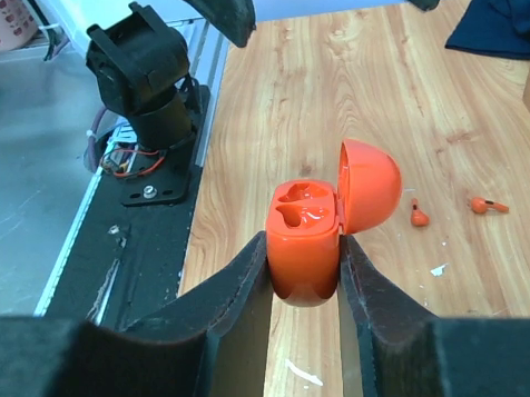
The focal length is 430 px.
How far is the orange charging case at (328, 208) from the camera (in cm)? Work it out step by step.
Physical span ≈ 4.9 cm
Opposite edges: (273, 284), (373, 147)
Apparent span = √((373 − 273)² + (284 − 147)²) = 170 px
Depth = focal length × physical span ÷ apparent span = 430 × 4.9 ÷ 170 = 12.4 cm
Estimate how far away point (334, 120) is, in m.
0.510
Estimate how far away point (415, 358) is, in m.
0.041
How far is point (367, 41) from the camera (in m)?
0.617
